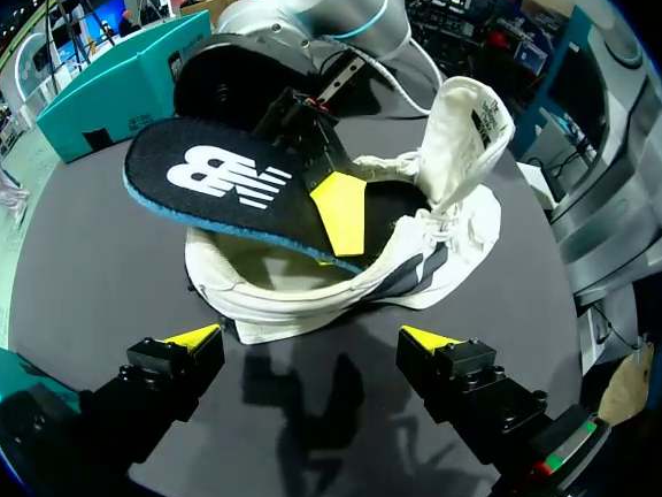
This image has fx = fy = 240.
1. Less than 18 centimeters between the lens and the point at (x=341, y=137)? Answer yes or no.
No.
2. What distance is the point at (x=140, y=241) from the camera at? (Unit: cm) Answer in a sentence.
The point at (x=140, y=241) lies at roughly 20.9 centimeters from the camera.
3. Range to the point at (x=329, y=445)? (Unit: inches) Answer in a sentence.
Along the camera's viewing axis, the point at (x=329, y=445) is 6.0 inches out.
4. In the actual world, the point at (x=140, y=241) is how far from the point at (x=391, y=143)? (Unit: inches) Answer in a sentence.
The point at (x=140, y=241) and the point at (x=391, y=143) are 13.3 inches apart.
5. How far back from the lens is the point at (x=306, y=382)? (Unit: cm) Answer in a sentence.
The estimated depth of the point at (x=306, y=382) from the camera is 17.5 centimeters.
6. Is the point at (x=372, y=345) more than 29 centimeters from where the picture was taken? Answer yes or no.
No.
